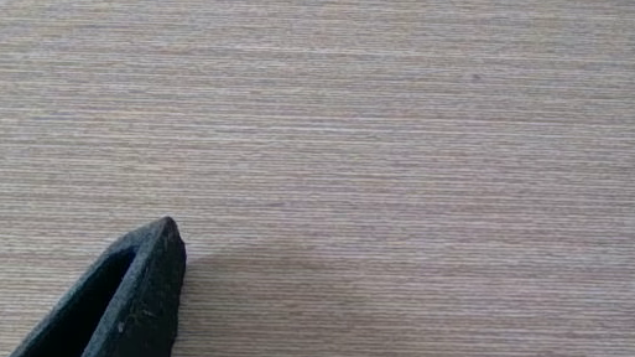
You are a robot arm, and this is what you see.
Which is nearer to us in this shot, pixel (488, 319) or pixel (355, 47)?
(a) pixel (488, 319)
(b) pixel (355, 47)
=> (a)
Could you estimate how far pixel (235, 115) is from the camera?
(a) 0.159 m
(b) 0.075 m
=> (a)
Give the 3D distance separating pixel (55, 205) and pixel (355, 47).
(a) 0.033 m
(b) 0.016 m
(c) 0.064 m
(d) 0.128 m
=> (c)
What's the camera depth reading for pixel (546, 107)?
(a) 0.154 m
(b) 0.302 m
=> (a)
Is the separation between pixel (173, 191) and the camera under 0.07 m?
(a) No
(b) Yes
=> (a)
